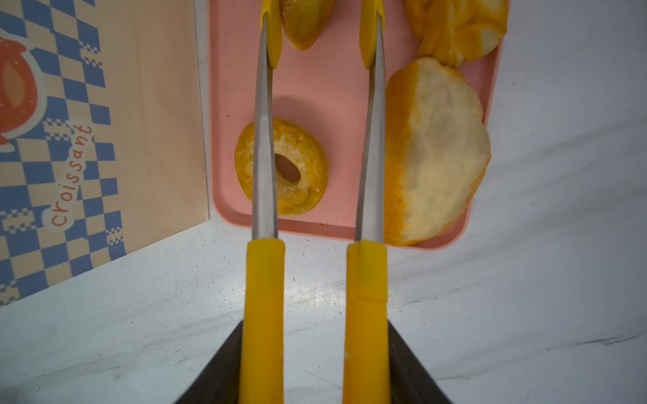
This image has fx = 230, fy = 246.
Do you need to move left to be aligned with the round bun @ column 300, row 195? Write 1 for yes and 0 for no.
1
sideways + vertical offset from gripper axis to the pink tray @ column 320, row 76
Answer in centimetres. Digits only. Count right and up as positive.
0.3, 9.2
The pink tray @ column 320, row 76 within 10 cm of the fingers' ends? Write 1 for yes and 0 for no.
0
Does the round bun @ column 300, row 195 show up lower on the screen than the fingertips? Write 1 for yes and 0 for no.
0
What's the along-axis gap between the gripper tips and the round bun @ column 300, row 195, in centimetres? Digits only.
13.2
